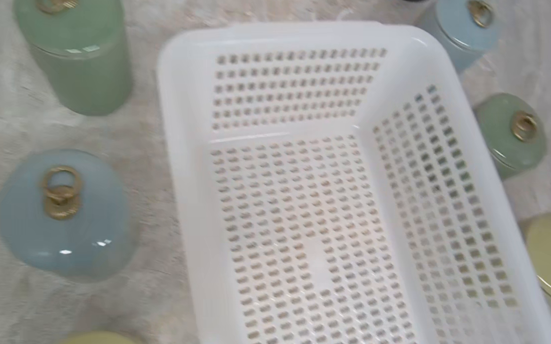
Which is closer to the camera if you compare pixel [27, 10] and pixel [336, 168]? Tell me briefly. The nearer one is pixel [27, 10].
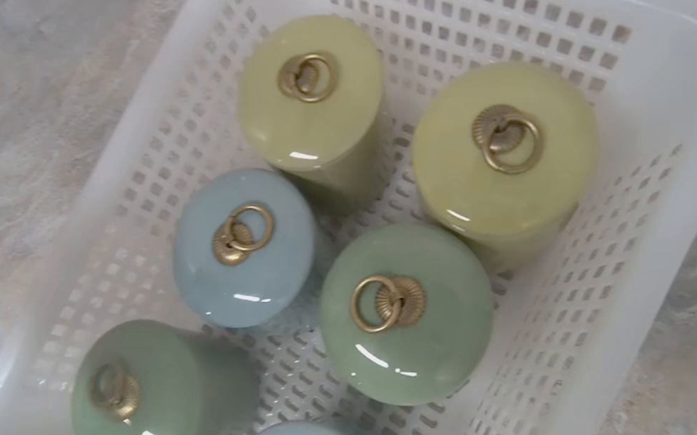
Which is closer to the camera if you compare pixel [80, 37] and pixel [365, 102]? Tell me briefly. The nearer one is pixel [365, 102].
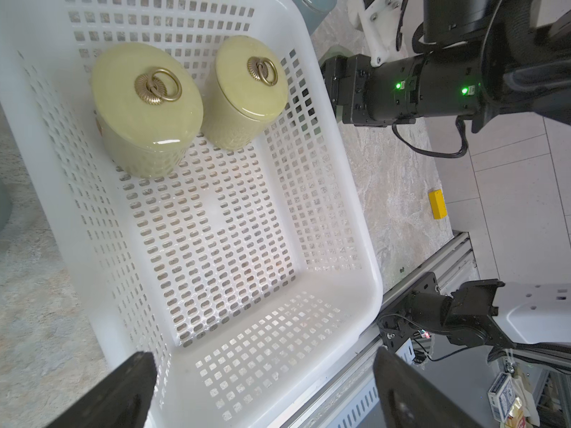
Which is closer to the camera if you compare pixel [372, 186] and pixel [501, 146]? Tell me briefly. The nearer one is pixel [372, 186].
